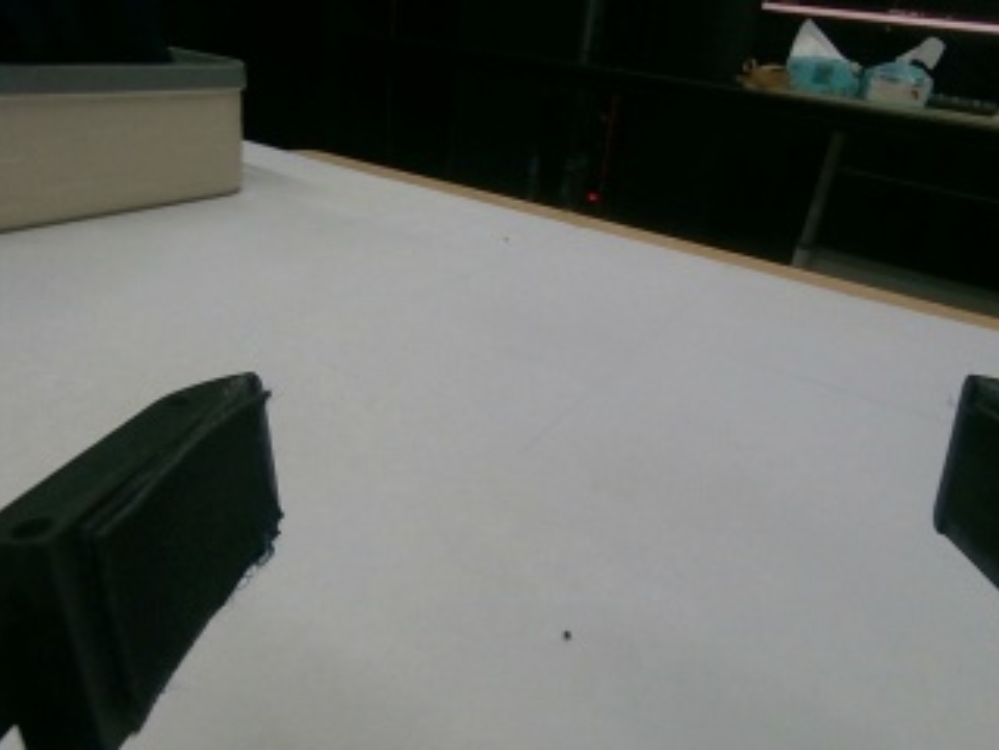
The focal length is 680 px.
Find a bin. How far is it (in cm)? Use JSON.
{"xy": [60, 142], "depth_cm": 38.6}
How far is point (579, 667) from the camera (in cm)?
16.6
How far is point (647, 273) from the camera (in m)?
0.438
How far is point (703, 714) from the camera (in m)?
0.158
